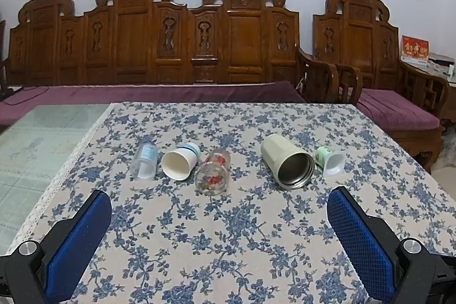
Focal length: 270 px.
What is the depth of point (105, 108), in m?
0.963
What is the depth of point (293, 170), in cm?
57.6
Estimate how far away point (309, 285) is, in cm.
33.4
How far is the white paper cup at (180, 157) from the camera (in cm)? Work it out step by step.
Physical size: about 9.5 cm
Edges: (169, 177), (190, 142)
Apparent size = sqrt((190 - 169)^2 + (177 - 142)^2) = 41 px
Depth = focal length * physical size / apparent size = 270 * 9.5 / 41 = 62.6 cm
